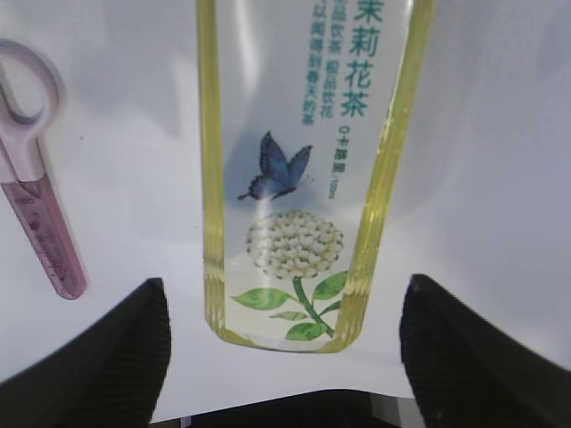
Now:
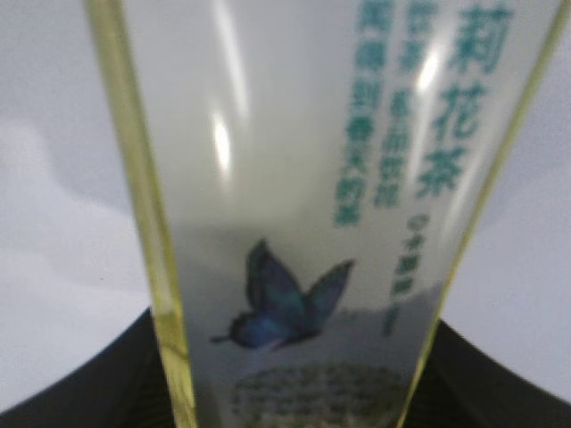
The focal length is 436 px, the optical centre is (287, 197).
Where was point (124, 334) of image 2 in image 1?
on the gripper
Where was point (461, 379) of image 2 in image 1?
on the gripper
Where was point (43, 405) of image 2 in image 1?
on the gripper
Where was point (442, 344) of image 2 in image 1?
on the gripper
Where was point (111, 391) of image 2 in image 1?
on the gripper
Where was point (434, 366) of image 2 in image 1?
on the gripper
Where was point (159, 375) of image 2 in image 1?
on the gripper
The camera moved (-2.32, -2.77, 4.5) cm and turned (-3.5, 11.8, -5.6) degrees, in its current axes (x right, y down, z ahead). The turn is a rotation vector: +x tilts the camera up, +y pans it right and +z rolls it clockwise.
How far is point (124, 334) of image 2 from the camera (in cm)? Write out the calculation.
Same point in image 1: it moves with the camera, so can't triangulate
Depth: about 8.8 cm
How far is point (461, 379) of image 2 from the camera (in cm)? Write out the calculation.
Same point in image 1: it moves with the camera, so can't triangulate
Depth: about 7.2 cm
